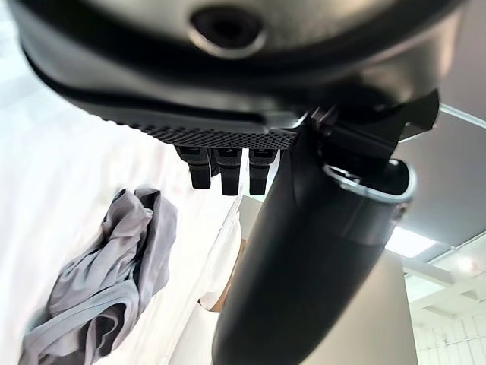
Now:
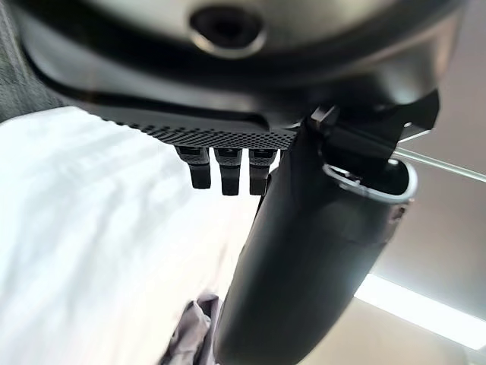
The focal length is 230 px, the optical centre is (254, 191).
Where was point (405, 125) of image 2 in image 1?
on the gripper
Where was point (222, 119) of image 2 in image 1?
on the gripper
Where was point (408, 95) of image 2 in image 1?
on the gripper
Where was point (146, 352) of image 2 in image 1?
[60, 246]
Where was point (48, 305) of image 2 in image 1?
out of view
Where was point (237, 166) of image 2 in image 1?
on the gripper
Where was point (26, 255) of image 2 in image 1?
out of view
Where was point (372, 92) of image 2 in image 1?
on the gripper
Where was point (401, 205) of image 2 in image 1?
on the gripper
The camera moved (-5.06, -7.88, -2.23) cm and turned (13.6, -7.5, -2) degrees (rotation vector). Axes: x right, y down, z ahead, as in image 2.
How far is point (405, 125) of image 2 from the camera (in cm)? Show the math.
Match in image 1: it moves with the camera, so can't triangulate
Estimated depth ~ 5.9 cm
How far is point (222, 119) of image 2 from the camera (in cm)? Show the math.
Match in image 1: it moves with the camera, so can't triangulate
Estimated depth ~ 6.5 cm
